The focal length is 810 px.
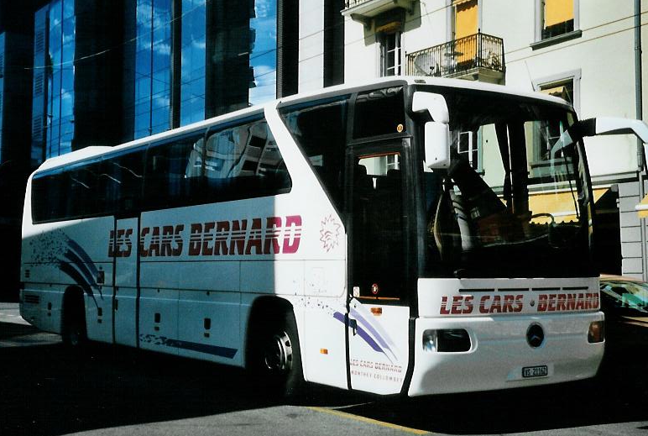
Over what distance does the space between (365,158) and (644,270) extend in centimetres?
1228

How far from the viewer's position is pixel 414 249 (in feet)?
22.0

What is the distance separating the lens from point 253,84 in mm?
27382

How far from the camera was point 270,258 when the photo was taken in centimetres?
850

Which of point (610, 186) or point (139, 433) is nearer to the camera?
point (139, 433)

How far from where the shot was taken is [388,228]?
276 inches

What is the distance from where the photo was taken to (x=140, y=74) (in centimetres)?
3124

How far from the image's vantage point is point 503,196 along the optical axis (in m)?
7.09

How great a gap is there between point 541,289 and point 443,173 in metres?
1.39

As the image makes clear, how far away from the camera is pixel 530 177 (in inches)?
288

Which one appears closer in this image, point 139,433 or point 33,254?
point 139,433

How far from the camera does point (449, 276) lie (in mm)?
6664

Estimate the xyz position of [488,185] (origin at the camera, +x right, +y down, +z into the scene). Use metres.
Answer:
(1.43, -0.29, 7.04)

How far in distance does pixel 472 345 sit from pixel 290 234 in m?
2.34

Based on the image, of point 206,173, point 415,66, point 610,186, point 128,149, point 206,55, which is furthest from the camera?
point 206,55

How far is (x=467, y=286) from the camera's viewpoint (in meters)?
6.71

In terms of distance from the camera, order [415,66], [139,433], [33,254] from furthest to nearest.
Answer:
[415,66] → [33,254] → [139,433]

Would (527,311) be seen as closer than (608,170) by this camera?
Yes

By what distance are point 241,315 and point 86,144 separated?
83.5ft

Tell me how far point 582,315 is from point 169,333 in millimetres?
5366

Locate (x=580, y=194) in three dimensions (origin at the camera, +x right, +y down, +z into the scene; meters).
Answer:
(2.45, -0.22, 7.68)

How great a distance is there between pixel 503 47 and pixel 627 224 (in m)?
5.80

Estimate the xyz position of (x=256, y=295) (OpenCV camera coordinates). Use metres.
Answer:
(-0.73, 0.83, 8.75)
